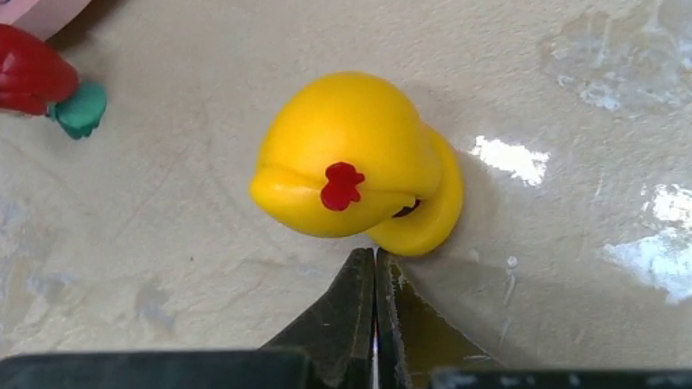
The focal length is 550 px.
Pushing it toward the image centre, which direction does the red toy at pixel (4, 71) go: left or right?
Answer: right
Relative to the red toy at pixel (4, 71), does the small round yellow plastic toy at pixel (352, 162) belong to the foreground or the background of the shot?
Answer: the foreground
First claim: the red toy at pixel (4, 71) is closer to the camera than the small round yellow plastic toy at pixel (352, 162). Second claim: the small round yellow plastic toy at pixel (352, 162) is closer to the camera than the red toy at pixel (4, 71). Which should be accepted, the second claim or the first claim?
Answer: the second claim
Starting from the middle of the photo, should the arm slide right or left to touch the red toy at pixel (4, 71)?
Answer: left
